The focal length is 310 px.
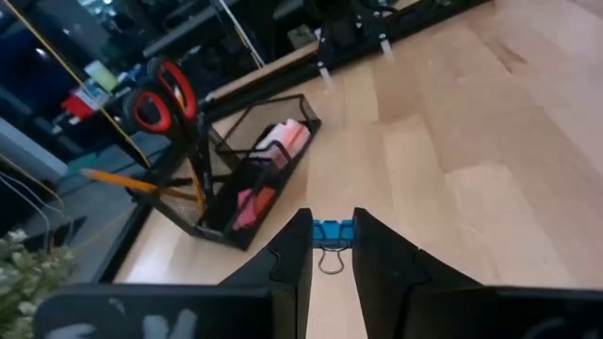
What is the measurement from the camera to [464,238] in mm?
223

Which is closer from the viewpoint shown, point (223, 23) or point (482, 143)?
point (482, 143)

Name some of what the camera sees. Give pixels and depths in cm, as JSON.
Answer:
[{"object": "pencils", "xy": [123, 180], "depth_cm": 27.5}, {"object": "small blue binder clip", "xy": [332, 231], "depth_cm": 10.2}, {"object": "scissors", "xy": [158, 94], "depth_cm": 28.6}]

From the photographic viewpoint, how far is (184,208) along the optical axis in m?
0.34

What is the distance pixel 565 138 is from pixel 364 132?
18.9 centimetres

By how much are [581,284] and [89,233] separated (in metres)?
3.05

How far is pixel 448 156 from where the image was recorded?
28.1 cm

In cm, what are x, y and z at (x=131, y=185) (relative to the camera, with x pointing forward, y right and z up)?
(28.2, -16.1, -1.2)

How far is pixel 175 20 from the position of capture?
3.023 feet

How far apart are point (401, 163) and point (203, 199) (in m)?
0.23

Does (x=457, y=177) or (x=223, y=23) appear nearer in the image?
(x=457, y=177)

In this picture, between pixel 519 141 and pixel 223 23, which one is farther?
pixel 223 23

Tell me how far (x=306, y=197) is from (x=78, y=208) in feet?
11.57

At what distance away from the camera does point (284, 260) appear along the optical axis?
0.07 metres

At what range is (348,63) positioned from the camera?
1.695 ft

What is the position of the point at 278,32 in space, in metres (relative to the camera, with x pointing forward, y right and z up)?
(0.818, -0.070, 0.378)

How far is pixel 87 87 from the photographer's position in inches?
74.22

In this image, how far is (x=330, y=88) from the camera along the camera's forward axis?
19.24 inches
